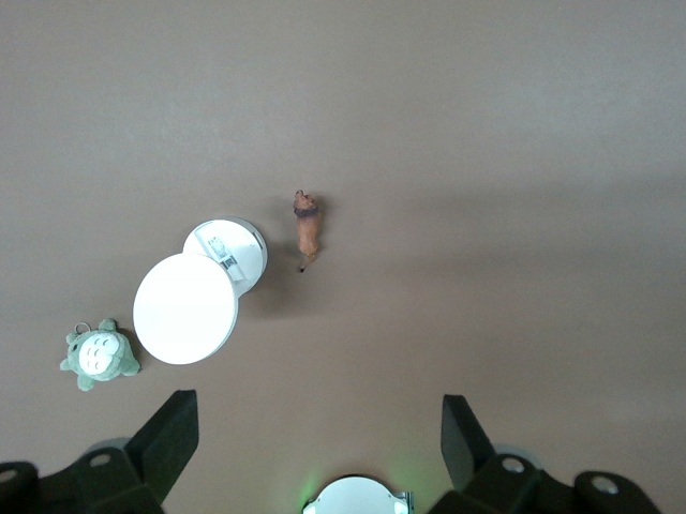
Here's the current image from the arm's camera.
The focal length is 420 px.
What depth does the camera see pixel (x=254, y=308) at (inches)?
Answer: 26.1 inches
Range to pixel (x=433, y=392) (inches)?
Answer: 27.5 inches
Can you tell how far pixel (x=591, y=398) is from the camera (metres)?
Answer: 0.701 metres
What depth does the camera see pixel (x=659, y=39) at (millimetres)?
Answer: 566 millimetres
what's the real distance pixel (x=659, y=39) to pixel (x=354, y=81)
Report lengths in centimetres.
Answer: 42.2 centimetres
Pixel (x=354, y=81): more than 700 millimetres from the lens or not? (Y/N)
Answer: N
